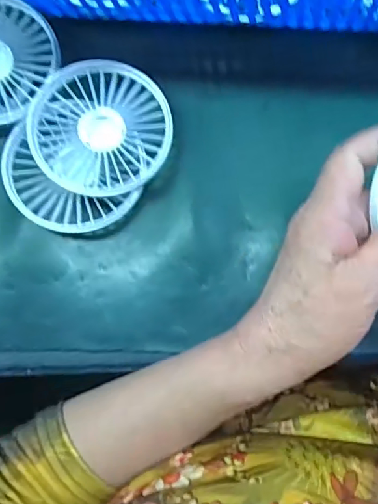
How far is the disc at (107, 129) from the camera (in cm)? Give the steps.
Opposite edges: (25, 128), (173, 128)
Actual size ~ 9.7 cm
Size in pixels = 173 - 25 = 148 px
Focal length ~ 510 px
Distance from the camera = focal length * actual size / size in pixels = 510 * 9.7 / 148 = 33.4 cm
